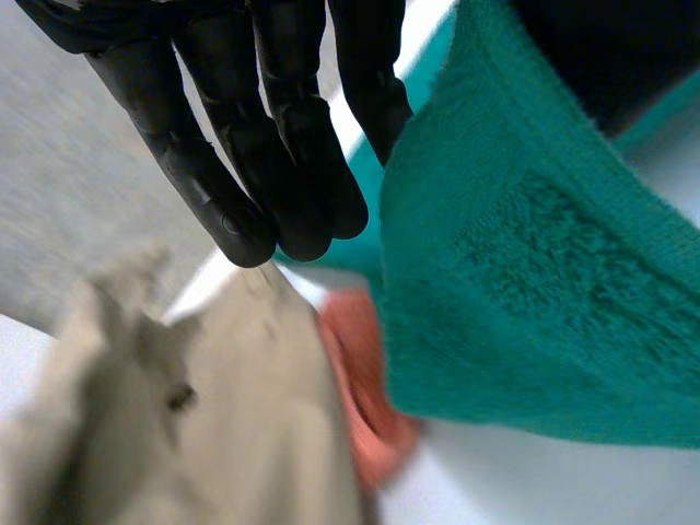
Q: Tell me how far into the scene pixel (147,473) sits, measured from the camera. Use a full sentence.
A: Seen from the camera, pixel (147,473) lies at a depth of 18.0 cm.
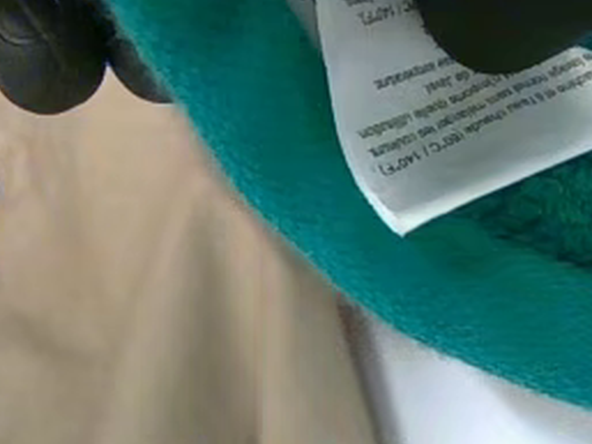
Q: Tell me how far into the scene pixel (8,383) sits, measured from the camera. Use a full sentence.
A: Seen from the camera, pixel (8,383) lies at a depth of 20.1 cm.
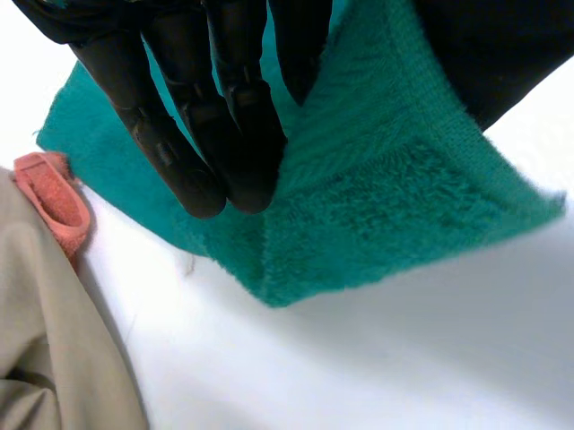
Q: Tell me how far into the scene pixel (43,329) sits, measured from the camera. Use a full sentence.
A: Seen from the camera, pixel (43,329) lies at a depth of 22.1 cm.
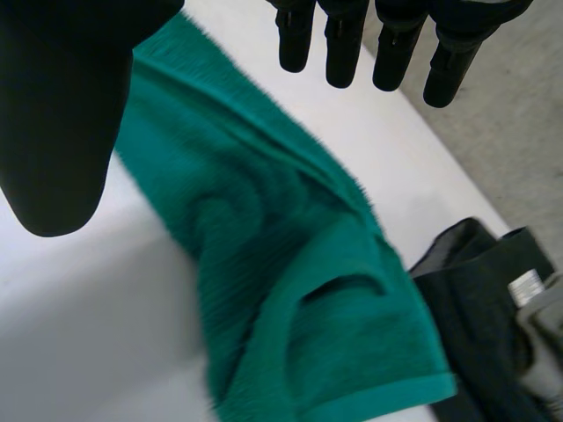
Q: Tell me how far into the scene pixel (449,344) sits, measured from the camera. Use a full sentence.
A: Seen from the camera, pixel (449,344) lies at a depth of 25.4 cm.
